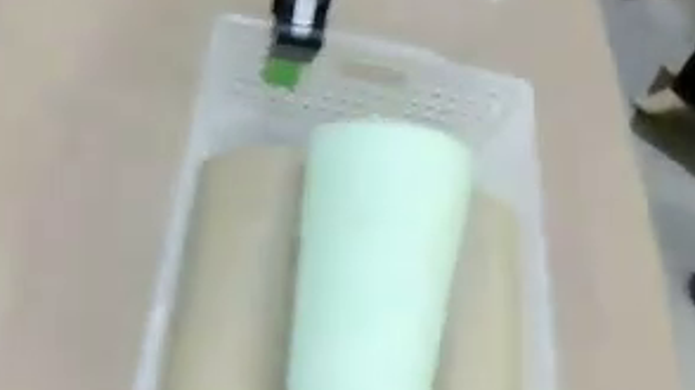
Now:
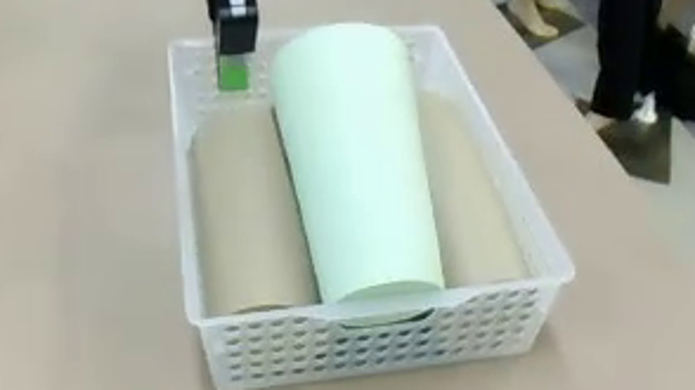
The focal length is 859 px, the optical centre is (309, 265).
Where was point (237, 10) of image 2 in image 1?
[299, 30]
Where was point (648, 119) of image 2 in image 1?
out of view
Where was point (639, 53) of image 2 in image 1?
out of view
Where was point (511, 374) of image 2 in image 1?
out of view
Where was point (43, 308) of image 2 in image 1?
out of view
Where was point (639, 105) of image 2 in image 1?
out of view
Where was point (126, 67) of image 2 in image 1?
out of view
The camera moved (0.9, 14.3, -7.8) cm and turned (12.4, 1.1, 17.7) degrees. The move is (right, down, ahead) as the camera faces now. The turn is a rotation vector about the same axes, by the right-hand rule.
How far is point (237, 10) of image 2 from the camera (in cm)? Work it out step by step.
Match in image 1: (299, 30)
Lens distortion: too large to triangulate
Estimated depth ≈ 54.2 cm
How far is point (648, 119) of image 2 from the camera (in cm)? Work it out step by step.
Match in image 1: out of view, so can't triangulate
Estimated depth ≈ 214.9 cm
